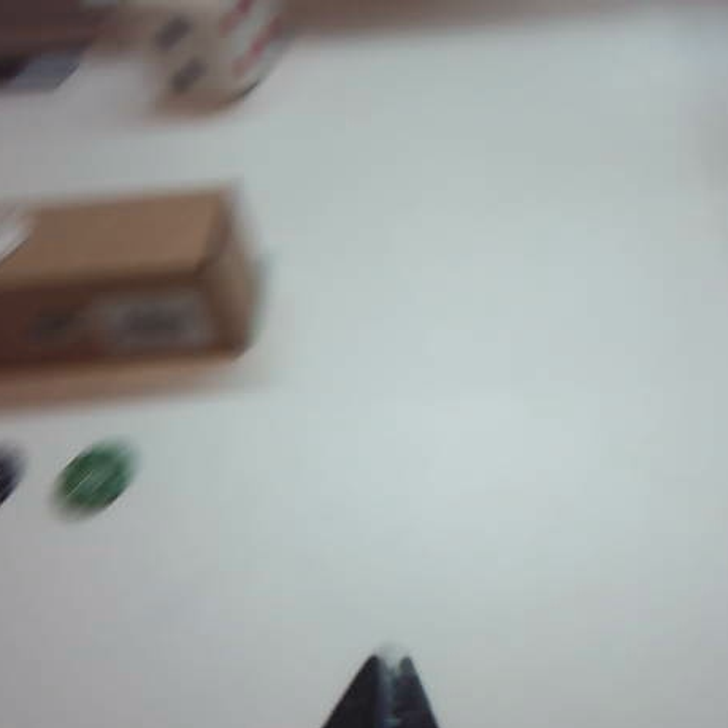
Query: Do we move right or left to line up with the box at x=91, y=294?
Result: left
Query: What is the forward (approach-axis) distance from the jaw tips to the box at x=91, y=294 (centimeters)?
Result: 29.0 cm
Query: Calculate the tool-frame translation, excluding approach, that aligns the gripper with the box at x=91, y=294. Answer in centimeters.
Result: left 19.3 cm, then down 8.3 cm
